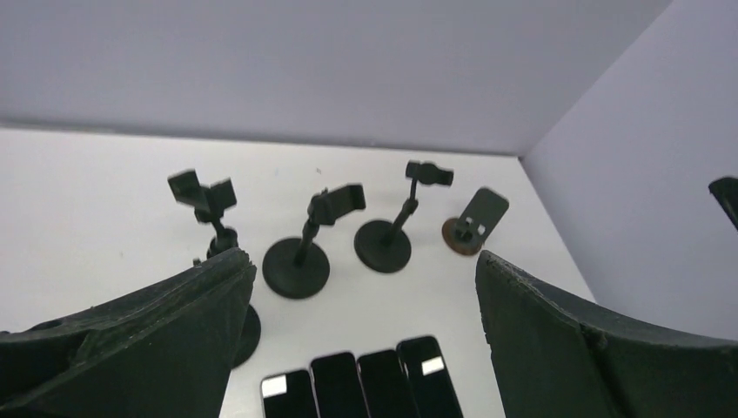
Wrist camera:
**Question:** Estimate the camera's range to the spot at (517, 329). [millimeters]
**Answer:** 103

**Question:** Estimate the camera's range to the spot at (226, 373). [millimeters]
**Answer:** 124

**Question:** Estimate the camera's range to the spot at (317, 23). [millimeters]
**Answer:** 608

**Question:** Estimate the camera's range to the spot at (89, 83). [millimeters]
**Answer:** 605

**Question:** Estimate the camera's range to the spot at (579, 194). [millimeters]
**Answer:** 913

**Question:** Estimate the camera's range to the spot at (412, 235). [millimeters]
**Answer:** 766

